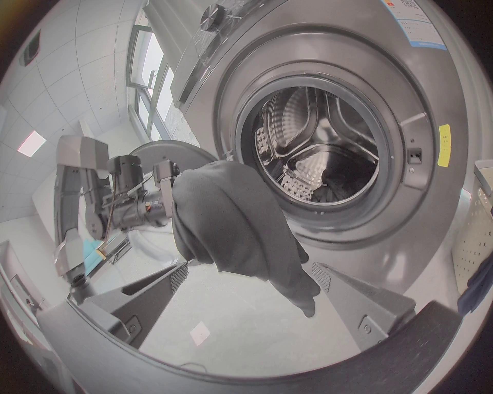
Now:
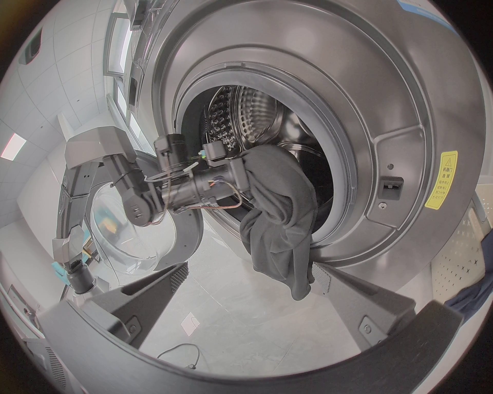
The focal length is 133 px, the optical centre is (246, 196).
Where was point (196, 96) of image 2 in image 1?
[267, 92]
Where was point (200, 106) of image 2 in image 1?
[259, 104]
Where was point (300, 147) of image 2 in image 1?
[328, 148]
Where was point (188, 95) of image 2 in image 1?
[259, 90]
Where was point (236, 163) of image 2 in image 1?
moved
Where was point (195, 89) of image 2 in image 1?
[268, 86]
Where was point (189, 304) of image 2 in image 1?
[215, 307]
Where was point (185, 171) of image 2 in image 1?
moved
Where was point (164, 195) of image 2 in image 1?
moved
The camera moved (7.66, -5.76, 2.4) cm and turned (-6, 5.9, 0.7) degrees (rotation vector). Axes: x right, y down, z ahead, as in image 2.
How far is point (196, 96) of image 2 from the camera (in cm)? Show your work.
In image 1: (267, 92)
Lens distortion: too large to triangulate
Depth by eye ≈ 13.6 cm
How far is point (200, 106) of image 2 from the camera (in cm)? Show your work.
In image 1: (259, 104)
Lens distortion: too large to triangulate
Depth by eye ≈ 18.7 cm
